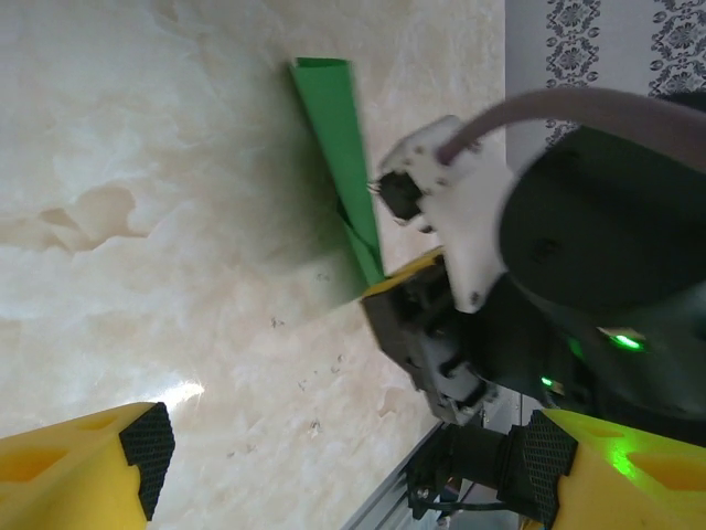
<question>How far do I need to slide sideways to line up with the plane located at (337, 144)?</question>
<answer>0.008 m left</answer>
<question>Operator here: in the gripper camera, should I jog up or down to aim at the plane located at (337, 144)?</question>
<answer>up</answer>
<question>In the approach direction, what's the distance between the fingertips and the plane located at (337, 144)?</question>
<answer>0.197 m</answer>
